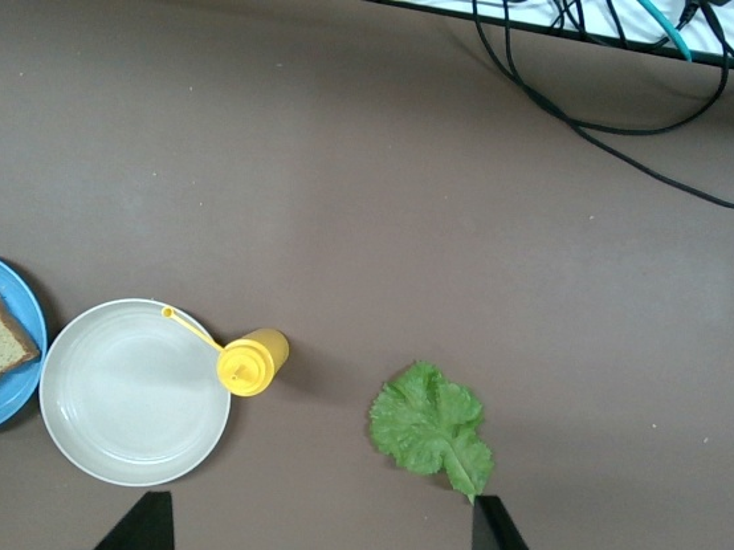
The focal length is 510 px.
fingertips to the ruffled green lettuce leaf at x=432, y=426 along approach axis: 0.39 metres
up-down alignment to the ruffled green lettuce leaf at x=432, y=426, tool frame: down by 0.10 metres
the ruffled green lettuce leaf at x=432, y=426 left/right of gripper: right
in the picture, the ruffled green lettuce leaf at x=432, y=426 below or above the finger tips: above
